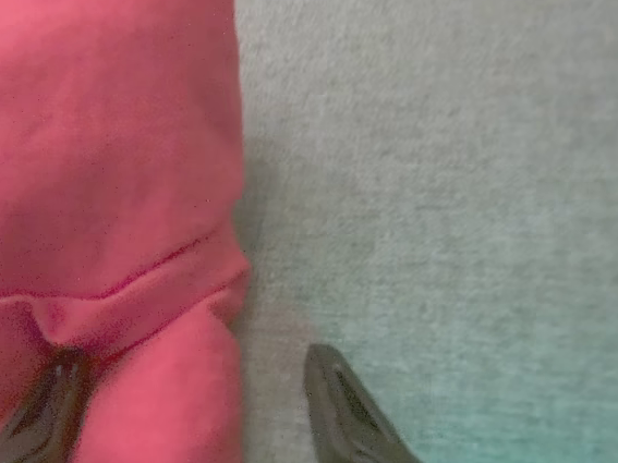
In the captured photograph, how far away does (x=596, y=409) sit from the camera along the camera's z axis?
0.093 metres

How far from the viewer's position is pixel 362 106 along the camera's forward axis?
144mm

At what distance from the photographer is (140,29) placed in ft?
0.296

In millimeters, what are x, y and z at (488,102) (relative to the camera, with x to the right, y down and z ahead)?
(39, -28, 137)

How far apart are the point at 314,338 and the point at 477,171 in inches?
1.96

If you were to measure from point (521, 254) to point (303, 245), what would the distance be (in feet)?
0.136

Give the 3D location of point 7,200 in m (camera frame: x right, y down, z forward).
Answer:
(-0.048, -0.006, 0.081)

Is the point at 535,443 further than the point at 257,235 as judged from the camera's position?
No

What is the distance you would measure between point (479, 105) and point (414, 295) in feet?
0.168

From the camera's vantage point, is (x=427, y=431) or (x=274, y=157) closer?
(x=427, y=431)

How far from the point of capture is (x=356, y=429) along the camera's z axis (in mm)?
84

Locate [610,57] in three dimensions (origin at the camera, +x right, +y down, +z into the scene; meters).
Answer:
(0.064, -0.037, 0.139)

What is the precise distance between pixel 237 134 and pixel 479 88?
0.064 meters

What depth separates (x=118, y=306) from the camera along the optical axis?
3.47 inches

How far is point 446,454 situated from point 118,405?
5.6cm

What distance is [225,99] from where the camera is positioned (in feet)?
0.335

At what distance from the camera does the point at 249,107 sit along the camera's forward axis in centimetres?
15.3

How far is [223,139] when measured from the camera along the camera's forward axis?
0.329ft

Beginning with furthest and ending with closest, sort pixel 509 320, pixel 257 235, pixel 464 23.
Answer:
pixel 464 23 → pixel 257 235 → pixel 509 320

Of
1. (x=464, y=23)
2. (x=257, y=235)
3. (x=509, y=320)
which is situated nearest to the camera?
(x=509, y=320)

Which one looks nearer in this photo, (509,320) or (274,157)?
(509,320)

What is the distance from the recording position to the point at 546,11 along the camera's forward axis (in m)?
0.153
